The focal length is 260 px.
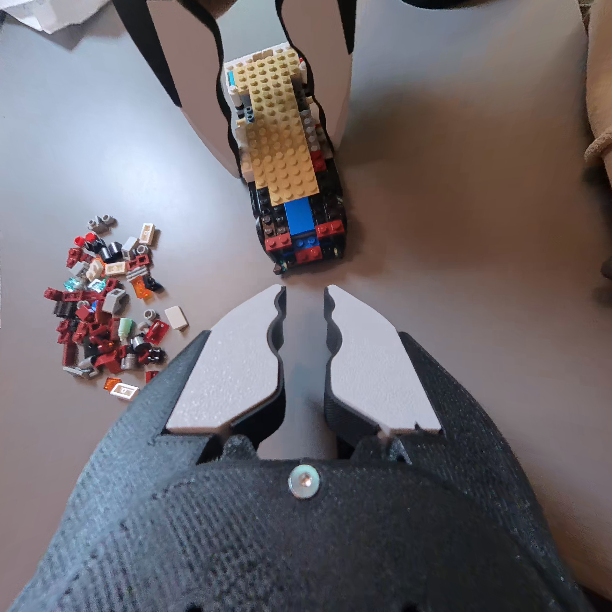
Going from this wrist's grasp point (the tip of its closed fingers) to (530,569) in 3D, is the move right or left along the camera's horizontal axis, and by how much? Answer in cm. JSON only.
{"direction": "right", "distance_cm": 3.6}

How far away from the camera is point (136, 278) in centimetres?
18.9

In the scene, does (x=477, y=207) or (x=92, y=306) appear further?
(x=92, y=306)

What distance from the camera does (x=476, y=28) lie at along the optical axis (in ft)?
0.652

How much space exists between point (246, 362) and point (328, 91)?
6.40 inches

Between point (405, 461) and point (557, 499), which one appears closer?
point (405, 461)

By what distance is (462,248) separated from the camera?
162mm

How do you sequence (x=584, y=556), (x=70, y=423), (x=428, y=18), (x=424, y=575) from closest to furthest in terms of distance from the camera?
1. (x=424, y=575)
2. (x=584, y=556)
3. (x=70, y=423)
4. (x=428, y=18)

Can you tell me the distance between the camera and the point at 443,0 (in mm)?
204

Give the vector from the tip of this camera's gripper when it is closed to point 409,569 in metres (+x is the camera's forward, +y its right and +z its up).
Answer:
(-0.104, 0.017, -0.050)

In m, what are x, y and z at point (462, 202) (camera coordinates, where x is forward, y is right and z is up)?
(0.169, 0.103, 0.068)

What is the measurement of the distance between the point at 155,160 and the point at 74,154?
0.085 m

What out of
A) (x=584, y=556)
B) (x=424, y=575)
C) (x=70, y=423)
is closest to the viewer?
(x=424, y=575)

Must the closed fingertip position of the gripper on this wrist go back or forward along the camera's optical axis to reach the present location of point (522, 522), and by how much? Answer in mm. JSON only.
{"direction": "back", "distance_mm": 96}

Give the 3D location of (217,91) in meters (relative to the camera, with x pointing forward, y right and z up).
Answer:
(0.146, -0.050, 0.122)

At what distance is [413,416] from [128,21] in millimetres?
197

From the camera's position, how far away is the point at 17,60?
28.0 cm

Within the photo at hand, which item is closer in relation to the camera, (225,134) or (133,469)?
(133,469)

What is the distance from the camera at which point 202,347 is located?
86 mm

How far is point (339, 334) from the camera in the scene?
0.095 metres

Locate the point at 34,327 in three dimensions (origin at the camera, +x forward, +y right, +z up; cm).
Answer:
(19.7, -20.8, -1.7)

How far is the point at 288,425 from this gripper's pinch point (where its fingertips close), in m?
0.081

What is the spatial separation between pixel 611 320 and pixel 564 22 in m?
0.222

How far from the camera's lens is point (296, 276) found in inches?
6.89

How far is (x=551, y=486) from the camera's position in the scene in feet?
0.419

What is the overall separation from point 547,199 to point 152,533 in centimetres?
23.7

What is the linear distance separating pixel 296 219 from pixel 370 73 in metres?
0.150
